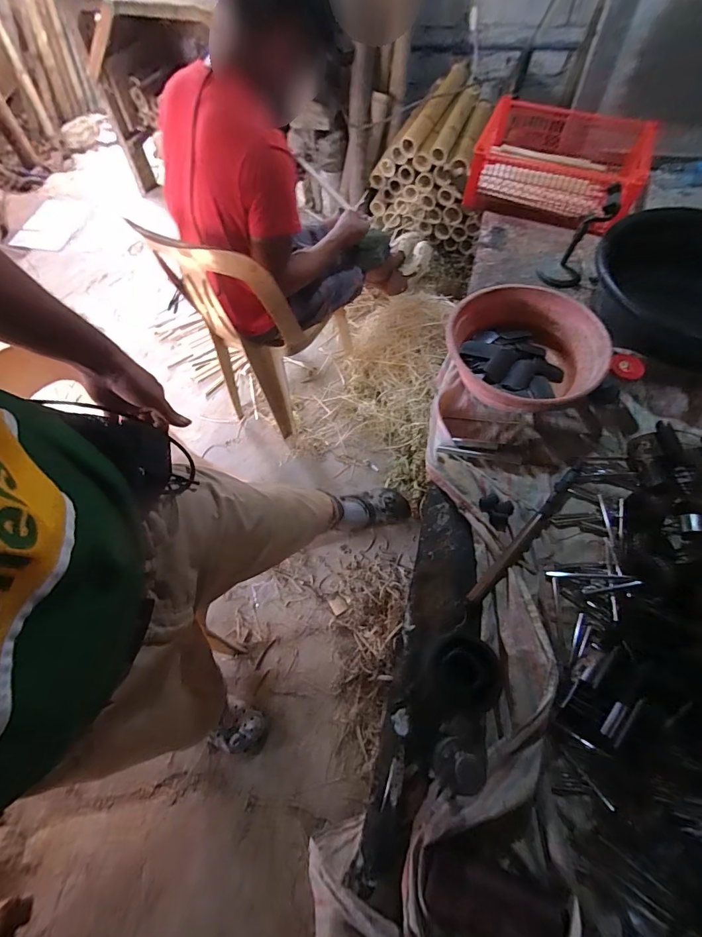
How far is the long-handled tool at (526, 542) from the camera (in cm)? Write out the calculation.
Edges: (580, 469), (471, 605)
Physical size across the line of sight ≈ 31.3 cm
Apparent size = √((580 − 471)² + (605 − 469)²) = 174 px
Focal length ≈ 410 px
Depth = focal length × physical size / apparent size = 410 × 31.3 / 174 = 73.8 cm
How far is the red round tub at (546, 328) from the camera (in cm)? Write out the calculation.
Edges: (446, 347), (612, 347)
Physical size across the line of sight ≈ 34.9 cm
Apparent size = 612 − 446 = 166 px
Depth = focal length × physical size / apparent size = 410 × 34.9 / 166 = 86.2 cm
